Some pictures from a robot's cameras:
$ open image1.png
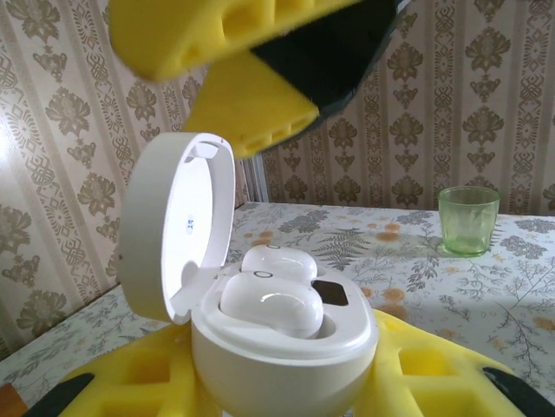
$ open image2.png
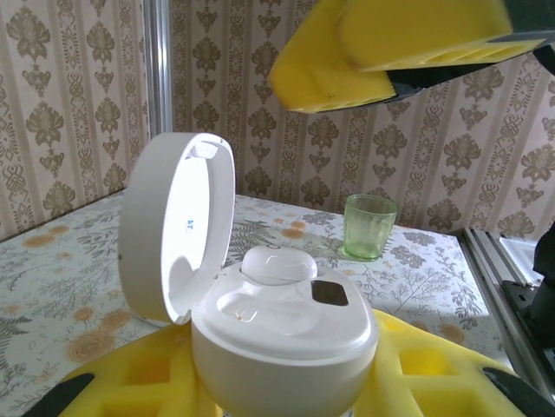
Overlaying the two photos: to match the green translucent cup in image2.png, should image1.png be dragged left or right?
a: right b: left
b: left
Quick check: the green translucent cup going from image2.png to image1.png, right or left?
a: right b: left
a: right
